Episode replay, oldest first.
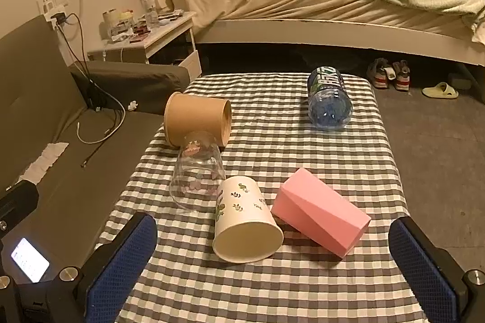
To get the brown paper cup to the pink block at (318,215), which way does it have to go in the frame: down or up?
down
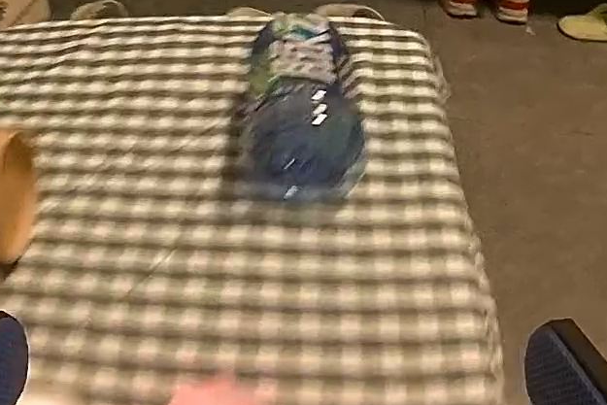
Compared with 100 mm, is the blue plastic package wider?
no
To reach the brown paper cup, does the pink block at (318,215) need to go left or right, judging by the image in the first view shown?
left
